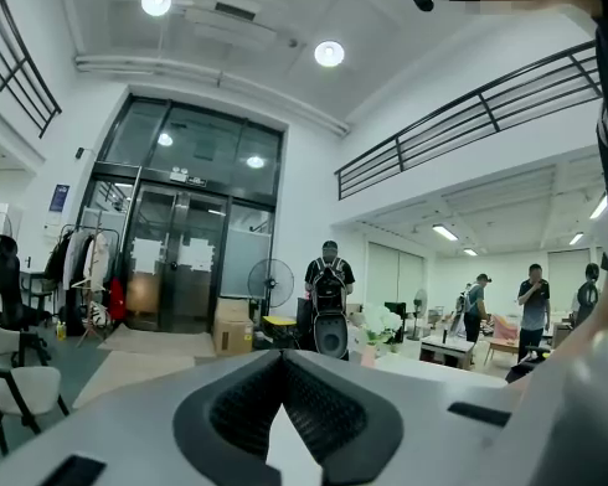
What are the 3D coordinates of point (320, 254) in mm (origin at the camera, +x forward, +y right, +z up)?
(4210, 376, -261)

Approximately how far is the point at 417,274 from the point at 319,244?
188.27 inches

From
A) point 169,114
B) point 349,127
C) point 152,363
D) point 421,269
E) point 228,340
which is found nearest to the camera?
point 152,363

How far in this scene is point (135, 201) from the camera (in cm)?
258.4

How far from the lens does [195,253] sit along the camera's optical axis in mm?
3055

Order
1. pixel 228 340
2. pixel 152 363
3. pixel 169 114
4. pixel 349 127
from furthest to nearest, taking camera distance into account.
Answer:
1. pixel 349 127
2. pixel 169 114
3. pixel 228 340
4. pixel 152 363

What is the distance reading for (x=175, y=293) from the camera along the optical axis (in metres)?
2.769

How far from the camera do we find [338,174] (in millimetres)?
4732

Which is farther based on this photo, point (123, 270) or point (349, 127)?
point (349, 127)

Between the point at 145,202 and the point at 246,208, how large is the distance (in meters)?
1.943

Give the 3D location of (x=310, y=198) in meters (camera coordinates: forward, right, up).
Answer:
(4.276, 0.162, 1.006)

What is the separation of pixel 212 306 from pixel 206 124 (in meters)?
3.973

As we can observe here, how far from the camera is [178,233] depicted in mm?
2937

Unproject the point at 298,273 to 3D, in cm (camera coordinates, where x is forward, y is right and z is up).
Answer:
(385.9, -11.1, -63.0)

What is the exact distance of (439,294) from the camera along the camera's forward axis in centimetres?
655.4

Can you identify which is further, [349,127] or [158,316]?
[349,127]

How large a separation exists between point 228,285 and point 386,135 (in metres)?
4.426

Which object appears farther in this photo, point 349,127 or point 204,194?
point 349,127

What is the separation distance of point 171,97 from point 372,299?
282.19 inches

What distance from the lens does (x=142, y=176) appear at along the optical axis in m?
2.625

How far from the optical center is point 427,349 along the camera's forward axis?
2.111m

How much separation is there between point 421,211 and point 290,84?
13.023 feet

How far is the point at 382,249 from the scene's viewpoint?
5.607 metres
